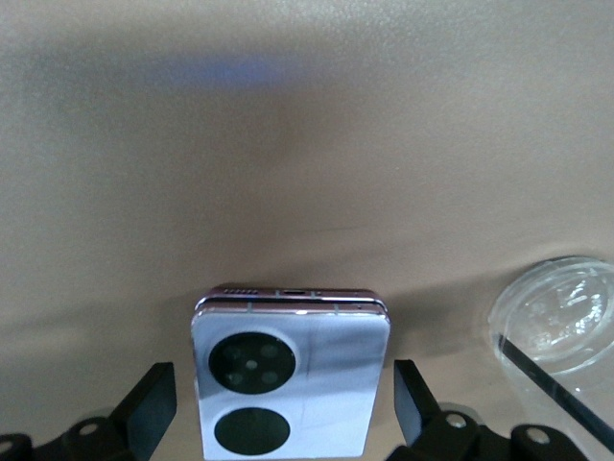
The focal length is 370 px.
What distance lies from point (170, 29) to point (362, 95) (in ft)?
0.194

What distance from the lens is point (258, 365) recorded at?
5.81 inches

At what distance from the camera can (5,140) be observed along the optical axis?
11.5 cm

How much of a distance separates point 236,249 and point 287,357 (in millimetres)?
48

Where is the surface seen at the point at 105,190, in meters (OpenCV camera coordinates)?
(-0.069, -0.014, 0.124)

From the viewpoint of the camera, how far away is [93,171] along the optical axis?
12.1 cm

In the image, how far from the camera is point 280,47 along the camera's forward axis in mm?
108

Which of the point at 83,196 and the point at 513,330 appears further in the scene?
the point at 513,330

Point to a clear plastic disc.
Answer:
(561, 311)

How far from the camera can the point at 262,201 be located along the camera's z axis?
0.130 metres

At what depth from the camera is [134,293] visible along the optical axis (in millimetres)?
143

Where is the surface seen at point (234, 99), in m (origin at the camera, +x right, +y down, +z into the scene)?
(-0.023, -0.041, 0.114)

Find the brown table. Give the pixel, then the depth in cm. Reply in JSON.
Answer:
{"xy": [307, 144], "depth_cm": 12.2}

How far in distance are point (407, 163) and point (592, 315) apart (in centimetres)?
11.3

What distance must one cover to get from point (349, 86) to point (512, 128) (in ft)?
0.188

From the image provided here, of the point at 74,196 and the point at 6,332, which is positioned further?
the point at 6,332

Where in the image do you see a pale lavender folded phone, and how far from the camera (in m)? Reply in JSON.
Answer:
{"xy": [290, 379], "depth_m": 0.153}

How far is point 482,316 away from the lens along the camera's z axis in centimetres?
15.9

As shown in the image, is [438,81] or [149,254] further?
[149,254]

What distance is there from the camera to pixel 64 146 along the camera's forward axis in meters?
0.117
